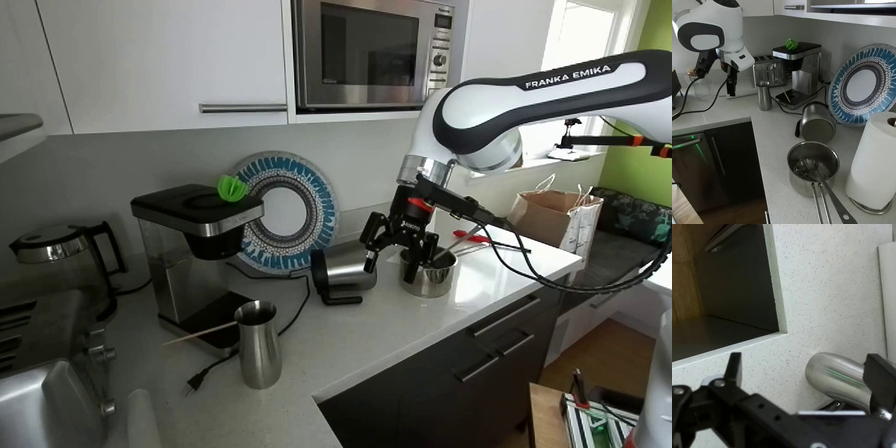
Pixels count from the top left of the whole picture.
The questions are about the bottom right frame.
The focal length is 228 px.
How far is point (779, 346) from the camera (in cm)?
44.0
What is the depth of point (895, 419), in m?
0.084
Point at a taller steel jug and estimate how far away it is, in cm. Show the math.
Pixel: (835, 376)
Edge pixels: (834, 399), (849, 359)
Size in the image = sqrt((849 - 834)^2 + (399 - 359)^2) = 43 px
True size ≈ 8.4 cm
Distance from the camera = focal length * true size / size in the image = 228 * 8.4 / 43 = 44.5 cm
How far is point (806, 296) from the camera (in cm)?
45.9
